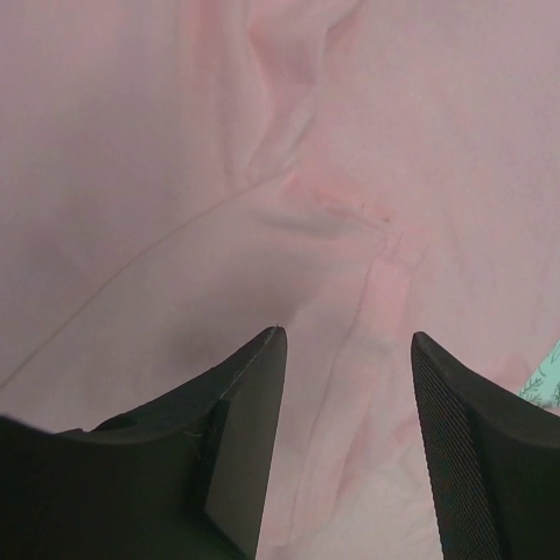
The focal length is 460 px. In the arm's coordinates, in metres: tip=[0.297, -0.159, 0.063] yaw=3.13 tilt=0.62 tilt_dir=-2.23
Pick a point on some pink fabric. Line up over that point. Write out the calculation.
Pink fabric: pixel (354, 174)
Where the gripper would land: (301, 286)
Gap right in the image ≈ 0.022 m
Gap up in the image ≈ 0.045 m
Image right, in the arm's axes = (cos(yaw), sin(yaw)) = (cos(3.13), sin(3.13)) = (-1.000, 0.012)
Image up, in the arm's axes = (-sin(yaw), cos(yaw)) = (-0.012, -1.000)
Move = gap right × image right + gap up × image up = 0.022 × (-1.000, 0.012) + 0.045 × (-0.012, -1.000) = (-0.023, -0.045) m
Target = tip + move = (0.297, -0.159) + (-0.023, -0.045) = (0.274, -0.204) m
Length of the move = √((-0.023)² + (-0.045)²) = 0.051 m
Lined up already (within 0.02 m)? 0.051 ≥ 0.02, so no
